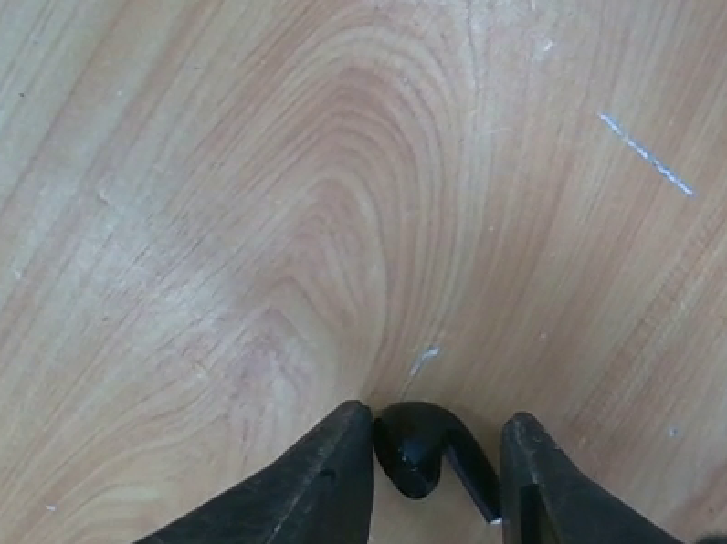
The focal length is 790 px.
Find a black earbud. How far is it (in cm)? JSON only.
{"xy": [415, 442], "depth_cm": 14.5}
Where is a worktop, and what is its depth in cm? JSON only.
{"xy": [64, 172], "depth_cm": 14.5}
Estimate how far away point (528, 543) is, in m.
0.083
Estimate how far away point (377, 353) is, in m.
0.149
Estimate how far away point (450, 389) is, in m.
0.151
